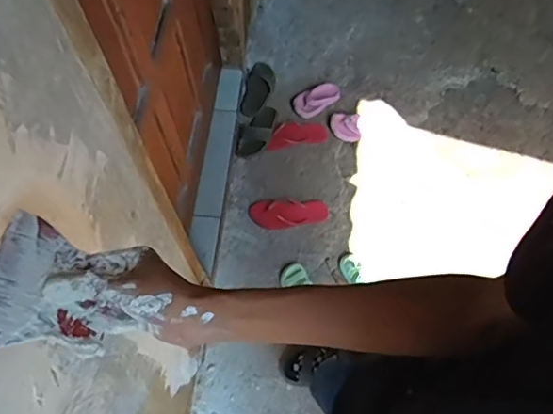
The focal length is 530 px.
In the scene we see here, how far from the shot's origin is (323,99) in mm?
1883

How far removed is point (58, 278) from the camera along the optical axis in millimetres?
440

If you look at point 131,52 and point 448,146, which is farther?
point 448,146

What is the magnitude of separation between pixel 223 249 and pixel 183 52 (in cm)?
59.0

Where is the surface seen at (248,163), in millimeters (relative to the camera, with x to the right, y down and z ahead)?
(-93, -146, 1764)

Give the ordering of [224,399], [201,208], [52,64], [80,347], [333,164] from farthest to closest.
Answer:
[333,164]
[201,208]
[224,399]
[52,64]
[80,347]

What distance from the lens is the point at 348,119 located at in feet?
5.995

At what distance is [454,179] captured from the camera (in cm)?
185.4

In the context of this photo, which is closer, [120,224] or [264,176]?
[120,224]

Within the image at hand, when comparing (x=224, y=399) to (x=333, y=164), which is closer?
(x=224, y=399)

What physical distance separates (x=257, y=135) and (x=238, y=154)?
0.093 metres

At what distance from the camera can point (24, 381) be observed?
546mm

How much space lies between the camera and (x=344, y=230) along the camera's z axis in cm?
169.9

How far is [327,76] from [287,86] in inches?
6.58

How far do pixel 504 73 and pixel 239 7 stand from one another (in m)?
1.106

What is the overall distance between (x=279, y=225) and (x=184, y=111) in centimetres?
46.2

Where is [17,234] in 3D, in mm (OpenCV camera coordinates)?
(-218, 24, 449)

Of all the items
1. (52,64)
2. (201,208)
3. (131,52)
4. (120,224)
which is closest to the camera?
(52,64)

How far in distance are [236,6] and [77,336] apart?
1.473m

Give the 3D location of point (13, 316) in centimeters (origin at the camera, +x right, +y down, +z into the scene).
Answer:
(-20.5, 8.6, 41.5)

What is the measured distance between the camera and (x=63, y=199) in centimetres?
59.1

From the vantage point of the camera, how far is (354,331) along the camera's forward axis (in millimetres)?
466

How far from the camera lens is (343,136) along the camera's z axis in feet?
6.000
